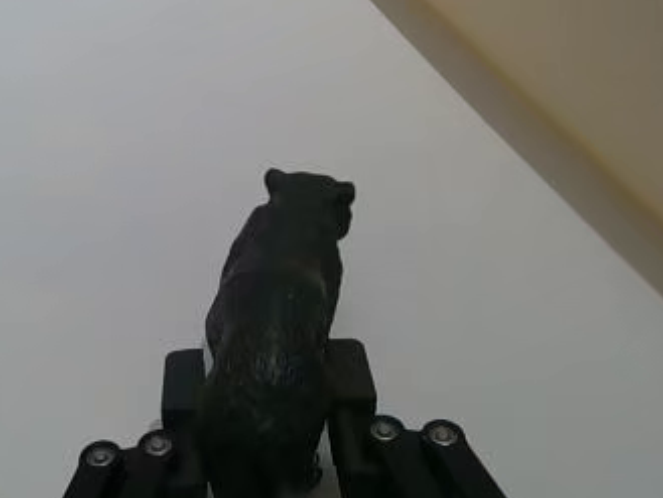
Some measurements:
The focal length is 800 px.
Between point 67,378 and point 661,130, what's closest to the camera? -> Point 67,378.
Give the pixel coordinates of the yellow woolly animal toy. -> Not in the image.
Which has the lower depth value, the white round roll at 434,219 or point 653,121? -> Not visible.
What's the z-distance of point 351,386 from the camera in mm? -> About 160 millimetres.
Point 59,101 nearer to the lens than the black panther toy at 275,313? Reply YES or NO. -> NO.
